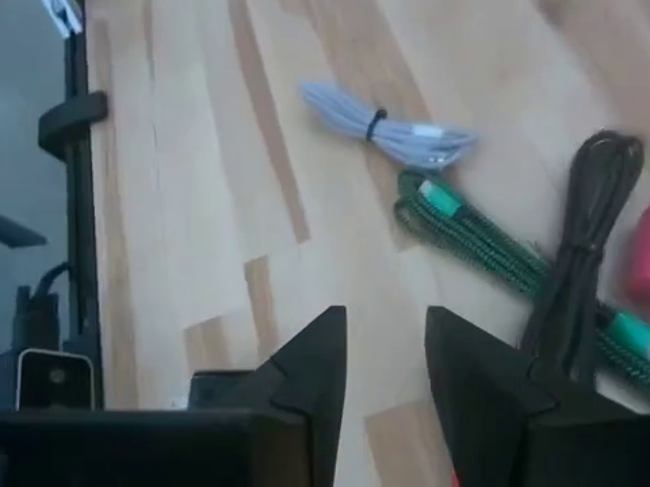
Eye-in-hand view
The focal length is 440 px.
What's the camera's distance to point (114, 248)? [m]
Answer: 0.29 m
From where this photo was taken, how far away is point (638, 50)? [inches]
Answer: 9 in
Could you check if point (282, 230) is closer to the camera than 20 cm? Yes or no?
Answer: no
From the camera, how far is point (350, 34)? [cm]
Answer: 30 cm
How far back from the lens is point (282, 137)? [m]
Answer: 0.29 m
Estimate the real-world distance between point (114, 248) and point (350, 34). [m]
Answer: 0.21 m
